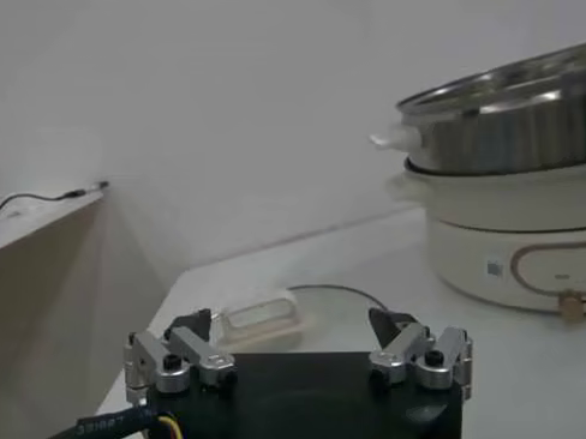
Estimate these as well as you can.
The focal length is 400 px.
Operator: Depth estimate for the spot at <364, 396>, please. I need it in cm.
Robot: 14.3 cm
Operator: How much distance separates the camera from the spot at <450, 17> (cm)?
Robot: 69.5 cm
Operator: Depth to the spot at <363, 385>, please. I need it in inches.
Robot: 5.9 in
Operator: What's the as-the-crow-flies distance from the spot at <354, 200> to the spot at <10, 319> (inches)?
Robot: 31.0 in
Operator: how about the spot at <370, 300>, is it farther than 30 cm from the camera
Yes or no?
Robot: yes
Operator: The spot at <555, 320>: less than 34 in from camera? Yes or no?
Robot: yes
